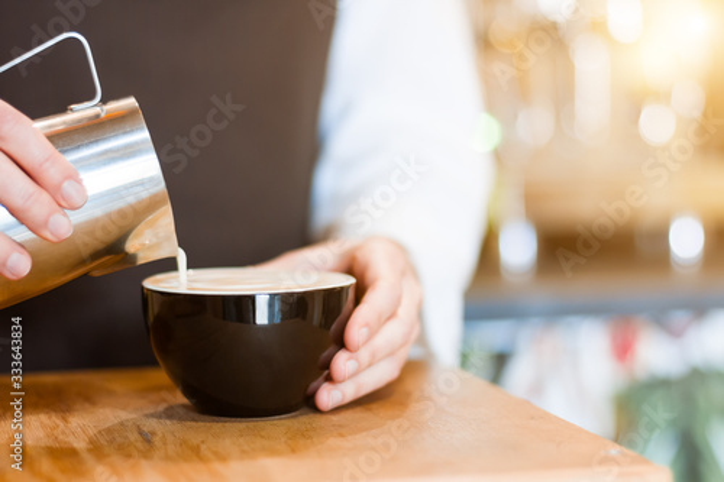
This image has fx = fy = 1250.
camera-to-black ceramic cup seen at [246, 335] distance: 64.3 cm
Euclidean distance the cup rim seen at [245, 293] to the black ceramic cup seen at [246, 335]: 2.2 cm
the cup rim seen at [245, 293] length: 11.8 cm
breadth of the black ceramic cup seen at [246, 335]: 10.1 cm
